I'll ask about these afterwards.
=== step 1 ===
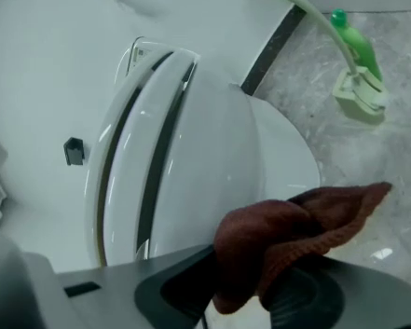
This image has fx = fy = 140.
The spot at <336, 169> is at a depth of 27.8 centimetres.
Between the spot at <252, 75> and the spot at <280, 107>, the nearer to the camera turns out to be the spot at <280, 107>.
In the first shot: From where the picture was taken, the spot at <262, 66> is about 71.3 centimetres away.
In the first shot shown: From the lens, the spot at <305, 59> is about 44.8 centimetres away.
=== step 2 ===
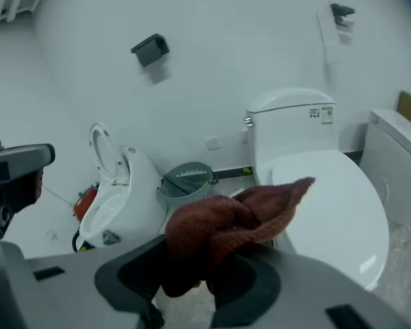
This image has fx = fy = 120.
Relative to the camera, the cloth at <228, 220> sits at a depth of 9.0 centimetres.
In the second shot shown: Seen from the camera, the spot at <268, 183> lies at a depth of 44.4 centimetres.
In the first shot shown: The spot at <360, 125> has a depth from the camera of 22.7 centimetres.
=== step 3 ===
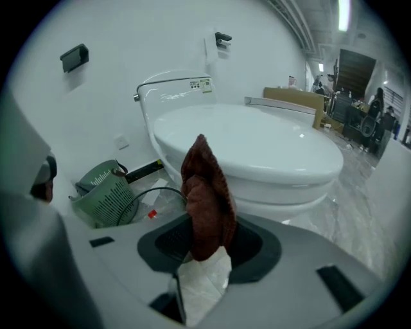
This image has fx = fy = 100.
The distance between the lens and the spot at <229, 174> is 8.1 centimetres.
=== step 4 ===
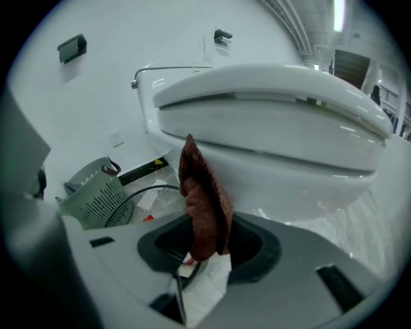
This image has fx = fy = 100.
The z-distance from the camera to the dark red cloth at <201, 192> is 9.1 centimetres.
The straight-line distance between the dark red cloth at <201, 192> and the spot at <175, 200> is 49.6 centimetres.
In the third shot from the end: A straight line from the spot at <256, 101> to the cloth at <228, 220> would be 52.7 centimetres long.
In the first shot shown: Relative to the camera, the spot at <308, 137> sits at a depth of 39.5 centimetres.
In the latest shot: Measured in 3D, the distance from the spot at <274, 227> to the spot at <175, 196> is 55.1 centimetres.
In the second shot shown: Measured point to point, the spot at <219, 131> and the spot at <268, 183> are 53.1 centimetres apart.
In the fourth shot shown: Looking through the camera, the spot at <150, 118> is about 29.9 centimetres away.
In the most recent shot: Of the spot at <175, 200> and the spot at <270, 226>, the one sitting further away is the spot at <175, 200>.
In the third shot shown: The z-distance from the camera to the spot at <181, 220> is 8.1 centimetres.
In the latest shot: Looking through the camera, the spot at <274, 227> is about 6.1 centimetres away.
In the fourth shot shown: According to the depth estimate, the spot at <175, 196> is 53.2 centimetres from the camera.
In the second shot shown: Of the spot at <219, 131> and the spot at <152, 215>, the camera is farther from the spot at <219, 131>.
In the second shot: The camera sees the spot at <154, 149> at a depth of 100.7 centimetres.
